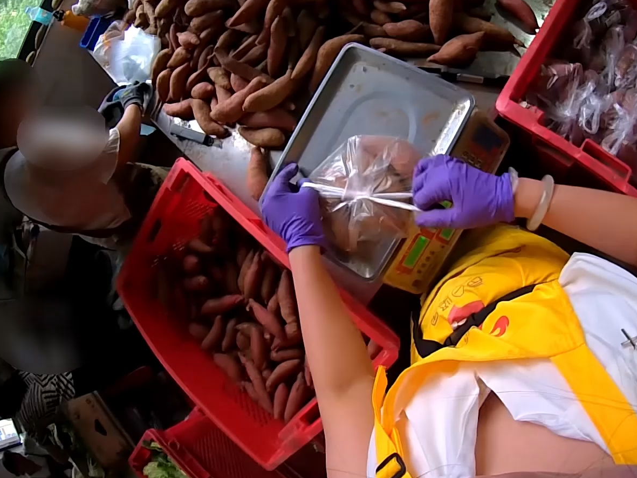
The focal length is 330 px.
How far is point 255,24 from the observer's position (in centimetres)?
60.0

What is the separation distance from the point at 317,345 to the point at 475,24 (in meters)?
0.612

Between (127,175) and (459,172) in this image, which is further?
(127,175)

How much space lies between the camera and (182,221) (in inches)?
32.19

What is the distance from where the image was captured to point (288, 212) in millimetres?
474

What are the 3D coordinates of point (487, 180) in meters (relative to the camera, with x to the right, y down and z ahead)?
(0.196, -0.066, 0.346)

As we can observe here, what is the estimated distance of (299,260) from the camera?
0.465m

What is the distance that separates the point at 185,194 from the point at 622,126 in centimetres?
94.6

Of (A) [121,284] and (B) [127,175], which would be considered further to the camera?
(B) [127,175]

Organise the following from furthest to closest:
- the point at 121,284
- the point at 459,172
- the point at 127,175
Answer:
1. the point at 127,175
2. the point at 121,284
3. the point at 459,172

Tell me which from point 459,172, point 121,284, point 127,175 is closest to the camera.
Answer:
point 459,172

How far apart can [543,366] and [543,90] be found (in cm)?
53.9

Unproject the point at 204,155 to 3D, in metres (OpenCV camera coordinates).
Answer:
(-0.293, -0.205, 0.791)

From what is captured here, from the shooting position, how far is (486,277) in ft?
1.250

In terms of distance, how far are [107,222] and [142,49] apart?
533 mm

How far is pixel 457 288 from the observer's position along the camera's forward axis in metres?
0.402

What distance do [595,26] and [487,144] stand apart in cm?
48.2

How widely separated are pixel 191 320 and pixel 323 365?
582 mm

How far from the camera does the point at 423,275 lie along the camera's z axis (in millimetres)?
553

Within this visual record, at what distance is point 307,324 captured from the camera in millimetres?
435

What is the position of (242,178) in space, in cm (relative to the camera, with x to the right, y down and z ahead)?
(-17.4, -13.3, 72.9)

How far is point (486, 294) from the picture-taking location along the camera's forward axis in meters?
0.363
